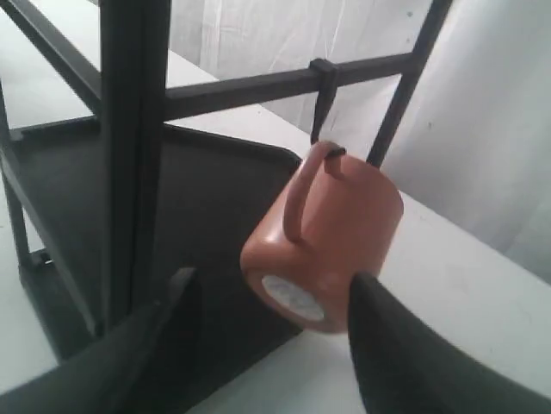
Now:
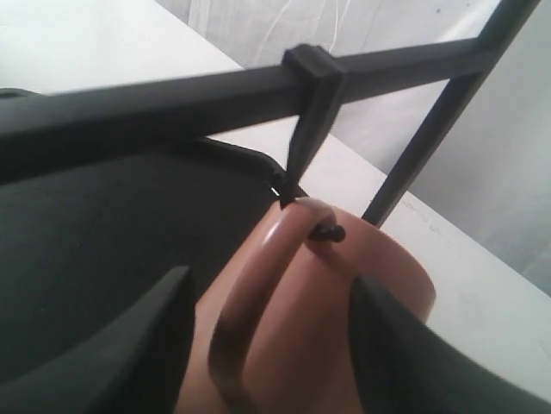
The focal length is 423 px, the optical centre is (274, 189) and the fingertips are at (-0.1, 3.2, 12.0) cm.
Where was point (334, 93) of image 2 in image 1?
[334, 79]
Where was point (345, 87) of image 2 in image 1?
[339, 76]
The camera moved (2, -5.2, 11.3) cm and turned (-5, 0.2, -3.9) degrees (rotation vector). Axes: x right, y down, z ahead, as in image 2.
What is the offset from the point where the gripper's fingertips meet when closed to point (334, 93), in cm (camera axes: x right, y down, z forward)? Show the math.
In image 1: (334, 79)
Lens distortion: small
Corrected for the turn = (334, 79) rotated by (5, -0.2, 3.9) degrees = (343, 43)
Shift in y = 43 - 93 = -50 px
Pixels from centre = 43 - 189 = -146 px
Depth = (focal length * move down - pixels from centre * move ahead) / shift = (423 * (-5.2) - (-146) * 11.3) / (-50) = (-2199.6 - (-1649.8)) / (-50) = -549.8 / (-50) = 11.0 cm
Right of the camera = (x - centre x) * depth / focal length = (334 - 274) * 11.0 / 423 = 1.6 cm
Down from the camera = (y - centre y) * depth / focal length = (93 - 189) * 11.0 / 423 = -2.5 cm
From the fingertips = (right, down, depth) - fingertips = (1.6, -2.5, 11.0) - (-0.1, 3.2, 12.0) = (1.7, -5.7, -1.0) cm
Would the fingertips close on that exact spot? no
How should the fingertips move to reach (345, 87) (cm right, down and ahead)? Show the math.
In image 1: (339, 76)
Lens distortion: small
Corrected for the turn = (339, 76) rotated by (5, -0.2, 3.9) degrees = (348, 40)
Shift in y = 40 - 87 = -47 px
Pixels from centre = 40 - 189 = -149 px
Depth = (focal length * move down - pixels from centre * move ahead) / shift = (423 * (-5.2) - (-149) * 11.3) / (-47) = (-2199.6 - (-1683.7)) / (-47) = -515.9 / (-47) = 11.0 cm
Right of the camera = (x - centre x) * depth / focal length = (345 - 274) * 11.0 / 423 = 1.8 cm
Down from the camera = (y - centre y) * depth / focal length = (87 - 189) * 11.0 / 423 = -2.7 cm
From the fingertips = (right, down, depth) - fingertips = (1.8, -2.7, 11.0) - (-0.1, 3.2, 12.0) = (1.9, -5.9, -1.0) cm
Would the fingertips close on that exact spot? no
